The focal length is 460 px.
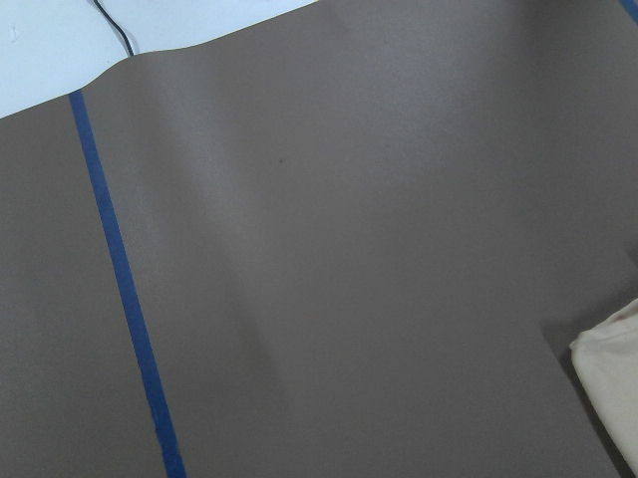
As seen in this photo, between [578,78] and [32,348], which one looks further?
[578,78]

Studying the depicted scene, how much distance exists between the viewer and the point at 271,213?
1.002 feet

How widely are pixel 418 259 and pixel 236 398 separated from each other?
5.42 inches

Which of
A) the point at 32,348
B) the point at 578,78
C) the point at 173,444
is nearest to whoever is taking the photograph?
the point at 173,444

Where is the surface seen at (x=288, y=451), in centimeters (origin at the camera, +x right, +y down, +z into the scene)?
(-1.7, 11.8, 25.9)

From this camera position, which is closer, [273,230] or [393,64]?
[273,230]

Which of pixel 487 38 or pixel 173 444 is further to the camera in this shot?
pixel 487 38

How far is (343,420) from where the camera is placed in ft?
0.861

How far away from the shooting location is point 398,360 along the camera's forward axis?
270 millimetres

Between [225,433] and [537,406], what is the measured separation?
0.176 m

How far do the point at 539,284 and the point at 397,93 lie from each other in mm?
160

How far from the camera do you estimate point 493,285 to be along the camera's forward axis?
0.281 meters

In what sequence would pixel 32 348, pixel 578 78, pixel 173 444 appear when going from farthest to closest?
pixel 578 78
pixel 32 348
pixel 173 444

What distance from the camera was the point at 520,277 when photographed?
0.281 metres

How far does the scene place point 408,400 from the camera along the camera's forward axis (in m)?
0.263

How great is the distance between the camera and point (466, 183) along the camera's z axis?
0.303 m

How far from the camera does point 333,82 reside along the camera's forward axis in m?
0.334

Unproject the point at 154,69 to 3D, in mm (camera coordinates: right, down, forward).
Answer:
(-124, -130, 348)

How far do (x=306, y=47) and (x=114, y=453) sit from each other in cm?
29.9

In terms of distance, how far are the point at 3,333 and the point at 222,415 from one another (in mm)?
152

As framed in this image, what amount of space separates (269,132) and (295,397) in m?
0.177

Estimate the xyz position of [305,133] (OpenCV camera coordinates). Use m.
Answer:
(-0.009, -0.075, 0.322)

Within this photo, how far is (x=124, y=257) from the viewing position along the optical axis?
11.89 inches
